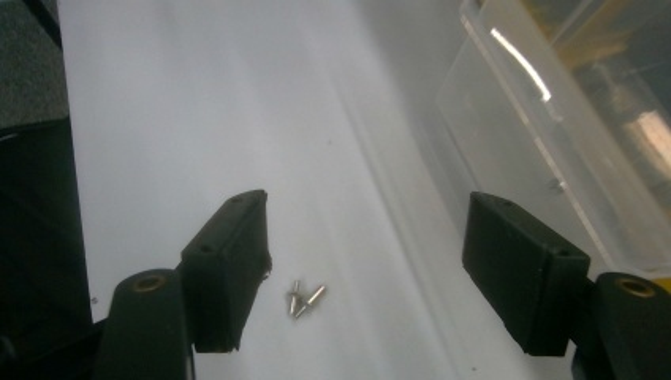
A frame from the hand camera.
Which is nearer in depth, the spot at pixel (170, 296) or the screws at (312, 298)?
It's the spot at pixel (170, 296).
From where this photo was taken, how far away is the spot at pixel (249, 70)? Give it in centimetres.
Somewhere near 22.6 centimetres.
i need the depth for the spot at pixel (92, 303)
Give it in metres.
About 0.170 metres from the camera.
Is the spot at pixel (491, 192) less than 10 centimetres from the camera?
no
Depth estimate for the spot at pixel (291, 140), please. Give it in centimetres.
Maybe 21.1 centimetres.
